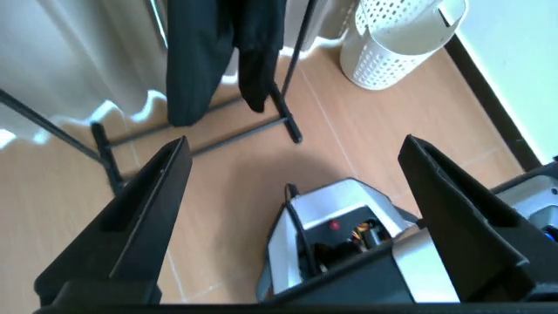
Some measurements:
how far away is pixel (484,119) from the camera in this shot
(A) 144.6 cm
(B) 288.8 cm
A
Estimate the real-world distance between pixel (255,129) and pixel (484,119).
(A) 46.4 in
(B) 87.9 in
A
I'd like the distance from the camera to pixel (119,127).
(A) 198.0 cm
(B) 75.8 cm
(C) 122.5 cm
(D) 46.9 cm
C
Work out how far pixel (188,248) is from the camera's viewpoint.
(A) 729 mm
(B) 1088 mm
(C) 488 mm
B
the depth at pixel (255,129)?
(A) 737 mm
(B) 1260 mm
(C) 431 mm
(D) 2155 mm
B
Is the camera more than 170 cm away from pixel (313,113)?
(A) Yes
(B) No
B
